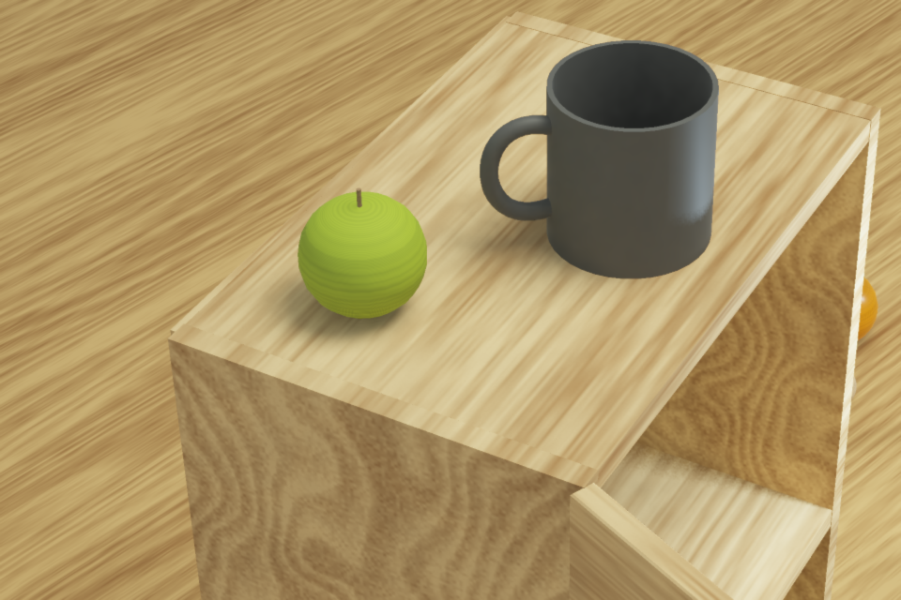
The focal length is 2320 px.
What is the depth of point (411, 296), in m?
1.168
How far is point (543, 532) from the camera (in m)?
1.100
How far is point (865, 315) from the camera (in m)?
2.083
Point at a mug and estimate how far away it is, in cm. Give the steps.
Location: (619, 173)
Opposite edges: (482, 152), (714, 164)
Size in pixels = √((714 - 482)² + (164 - 152)²) = 232 px
True size ≈ 11.9 cm
Depth = focal length × true size / size in pixels = 2320 × 11.9 / 232 = 119.0 cm
